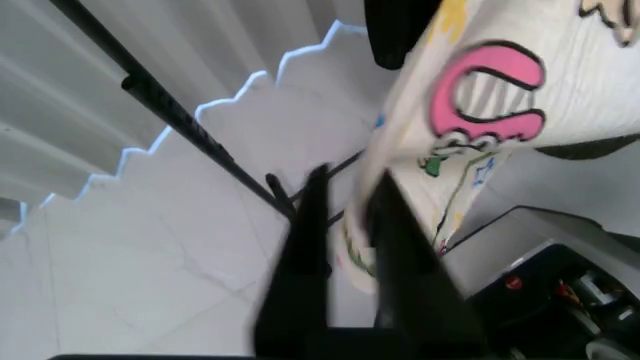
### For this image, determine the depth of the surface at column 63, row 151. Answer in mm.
~1128 mm

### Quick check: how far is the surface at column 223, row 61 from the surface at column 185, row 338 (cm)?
~95.9 cm

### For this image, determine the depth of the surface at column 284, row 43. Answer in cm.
~126.9 cm

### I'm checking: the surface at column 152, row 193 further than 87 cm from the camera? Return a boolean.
true

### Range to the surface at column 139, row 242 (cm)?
~117.6 cm

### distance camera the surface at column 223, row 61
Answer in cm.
~119.8 cm

